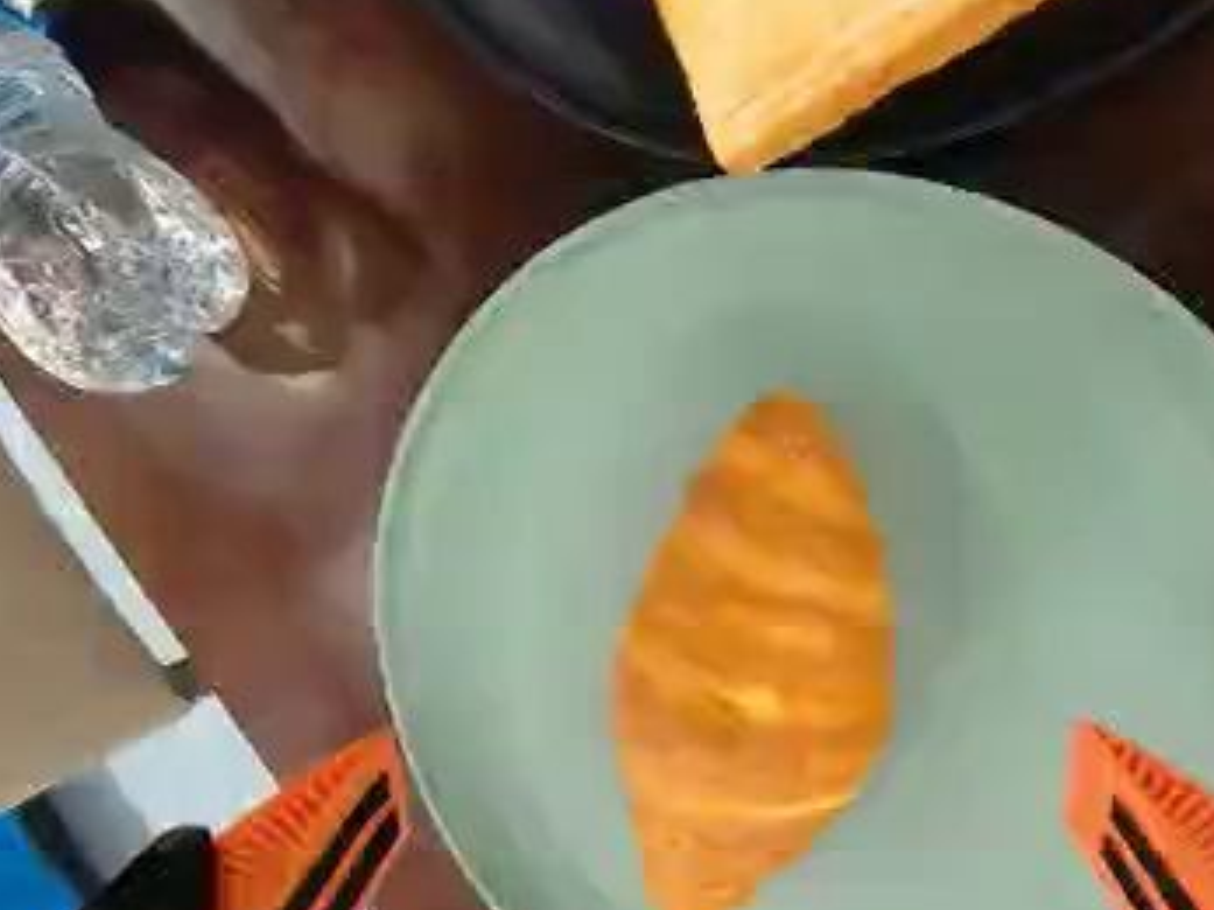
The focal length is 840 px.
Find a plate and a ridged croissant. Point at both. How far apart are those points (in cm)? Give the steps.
Plate: pixel (1124, 519), depth ≈ 18.5 cm
Ridged croissant: pixel (760, 666), depth ≈ 18.5 cm
Difference in the image plane ≈ 8.7 cm
Depth difference = 18.5 - 18.5 = 0.0 cm
Distance = √(difference in the image plane² + depth difference²) = √(8.7² + 0.0²) = 8.7 cm
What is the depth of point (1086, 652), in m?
0.199
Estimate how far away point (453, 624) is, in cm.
25.6
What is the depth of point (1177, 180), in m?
0.172
